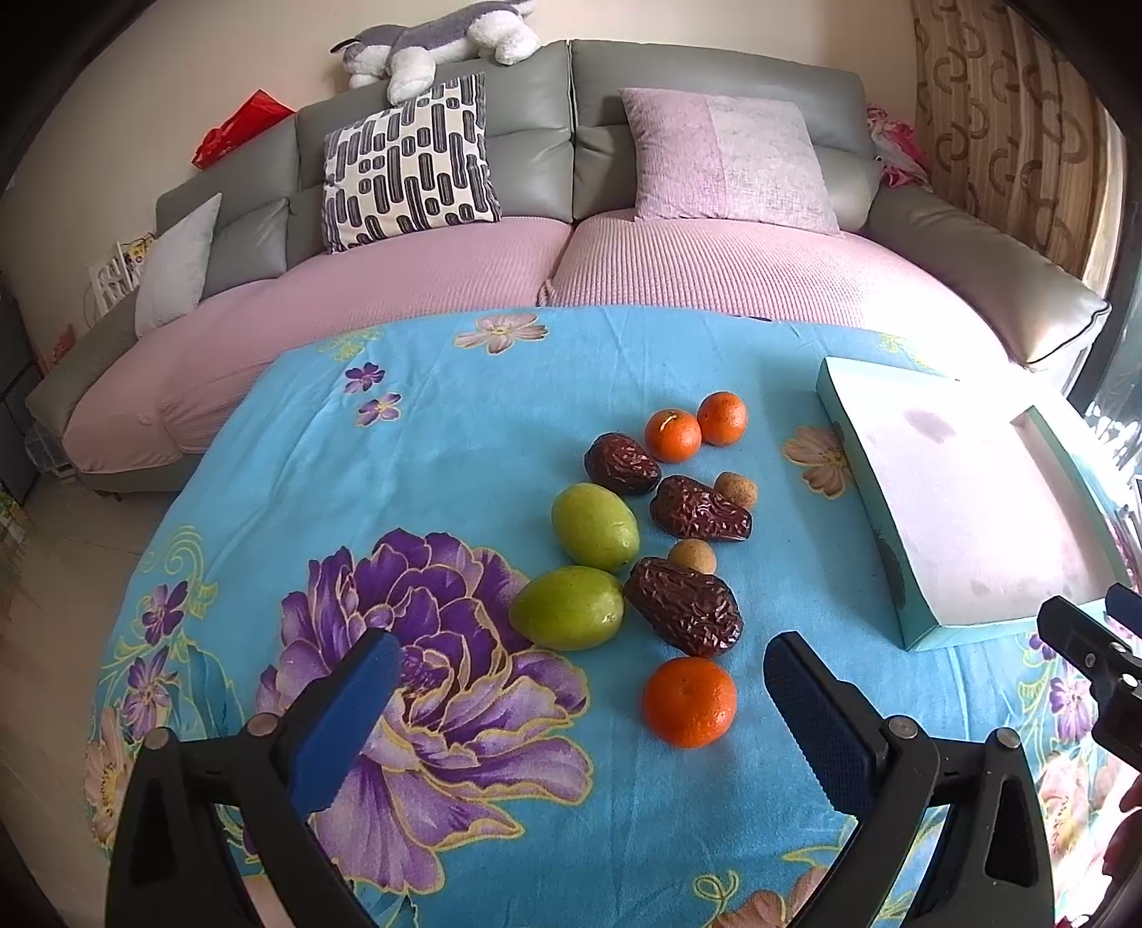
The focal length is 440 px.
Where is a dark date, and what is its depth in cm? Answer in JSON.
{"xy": [687, 605], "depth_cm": 17.7}
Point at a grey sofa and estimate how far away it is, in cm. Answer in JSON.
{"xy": [564, 158], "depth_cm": 76.5}
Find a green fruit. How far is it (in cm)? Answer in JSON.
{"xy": [568, 607], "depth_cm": 18.3}
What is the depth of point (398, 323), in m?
0.42
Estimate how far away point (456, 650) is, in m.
0.20
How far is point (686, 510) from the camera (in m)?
0.22
